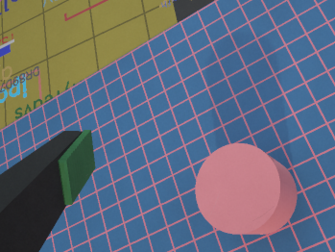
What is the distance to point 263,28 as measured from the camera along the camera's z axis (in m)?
0.21

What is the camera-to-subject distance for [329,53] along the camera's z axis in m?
0.19

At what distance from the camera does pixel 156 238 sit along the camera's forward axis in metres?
0.21

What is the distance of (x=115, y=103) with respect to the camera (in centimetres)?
24.3

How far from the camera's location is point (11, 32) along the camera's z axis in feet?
1.00
